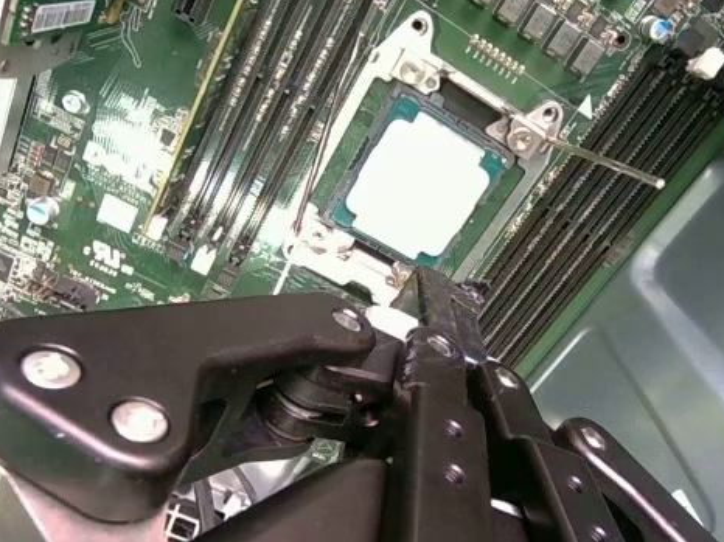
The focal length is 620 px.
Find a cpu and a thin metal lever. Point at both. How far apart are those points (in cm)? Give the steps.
Cpu: pixel (426, 180), depth ≈ 22.5 cm
Thin metal lever: pixel (605, 162), depth ≈ 22.1 cm
Gap across the image ≈ 6.4 cm
Depth gap = 22.5 - 22.1 = 0.4 cm
Straight-line distance = sqrt(gap across the image^2 + depth gap^2) = sqrt(6.4^2 + 0.4^2) = 6.4 cm
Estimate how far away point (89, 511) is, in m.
0.066
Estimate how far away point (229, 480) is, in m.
0.323
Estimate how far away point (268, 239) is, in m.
0.244
